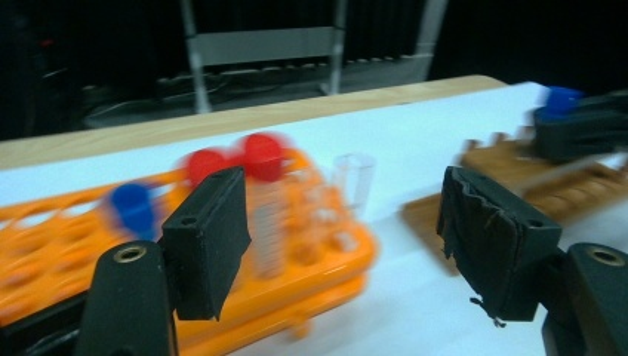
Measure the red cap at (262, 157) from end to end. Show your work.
Actual size: about 1.5 cm
Edge pixels: (243, 157), (283, 157)
Size in the image = 283 - 243 = 40 px
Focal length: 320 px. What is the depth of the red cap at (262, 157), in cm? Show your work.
Depth = focal length * actual size / size in the image = 320 * 1.5 / 40 = 12.0 cm
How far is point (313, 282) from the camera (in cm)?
17.1
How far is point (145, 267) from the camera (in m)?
0.06
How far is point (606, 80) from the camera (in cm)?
89.2
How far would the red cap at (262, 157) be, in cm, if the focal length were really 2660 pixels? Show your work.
Depth = focal length * actual size / size in the image = 2660 * 1.5 / 40 = 99.8 cm
